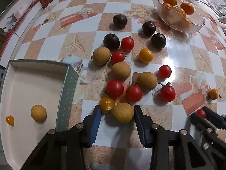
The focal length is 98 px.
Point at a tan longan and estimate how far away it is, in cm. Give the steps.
Pixel: (122, 112)
Opposite edges: (116, 119), (131, 105)
Apparent size = √((131 - 116)² + (119 - 105)²) = 21 px
True size ≈ 2.4 cm
Depth = focal length · true size / apparent size = 98 · 2.4 / 21 = 11.2 cm
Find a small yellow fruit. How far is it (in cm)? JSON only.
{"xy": [106, 105], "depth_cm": 11.7}
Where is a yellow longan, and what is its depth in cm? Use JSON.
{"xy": [38, 112], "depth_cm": 10.0}
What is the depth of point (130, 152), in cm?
11.0
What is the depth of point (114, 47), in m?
0.143
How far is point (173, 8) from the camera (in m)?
0.142
